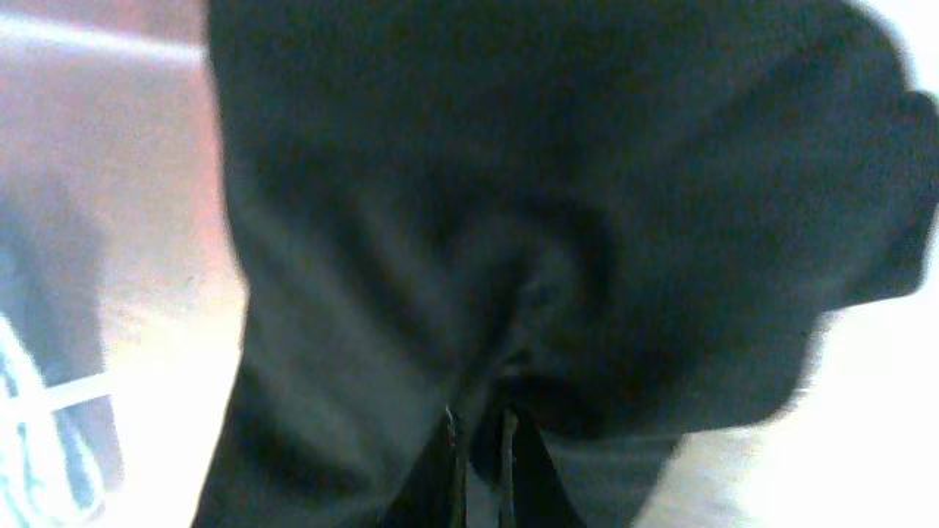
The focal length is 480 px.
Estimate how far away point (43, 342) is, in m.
0.254
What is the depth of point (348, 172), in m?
0.162
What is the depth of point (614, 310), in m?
0.147
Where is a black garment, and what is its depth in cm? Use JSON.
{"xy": [484, 264], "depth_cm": 15.7}
